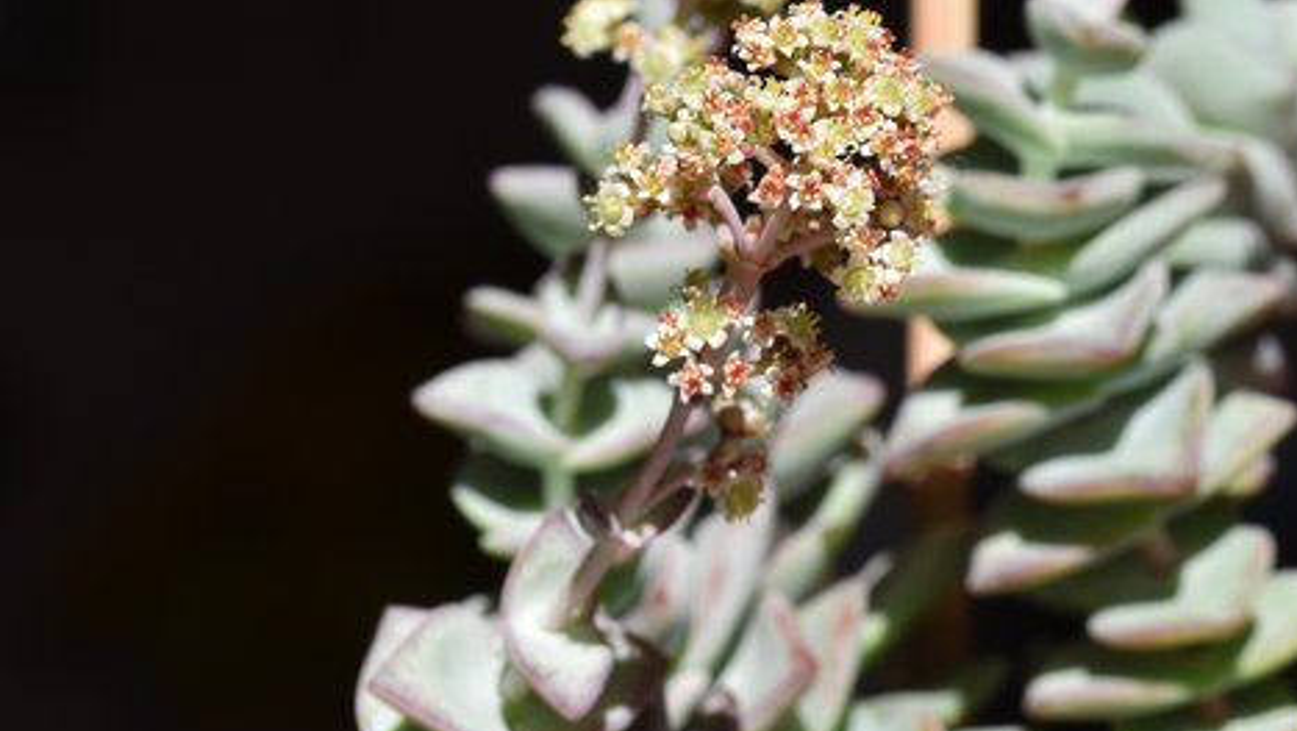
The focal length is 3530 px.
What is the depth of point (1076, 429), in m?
0.369
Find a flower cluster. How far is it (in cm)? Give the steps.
Pixel: (792, 151)
Endpoints: (612, 162), (937, 143)
Apparent size = √((937 - 612)² + (162 - 143)²) = 326 px
Real size ≈ 2.7 cm
Depth = focal length · real size / apparent size = 3530 · 2.7 / 326 = 29.2 cm
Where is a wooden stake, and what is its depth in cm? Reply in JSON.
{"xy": [945, 31], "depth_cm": 41.0}
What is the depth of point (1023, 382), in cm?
36.7
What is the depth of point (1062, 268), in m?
0.365
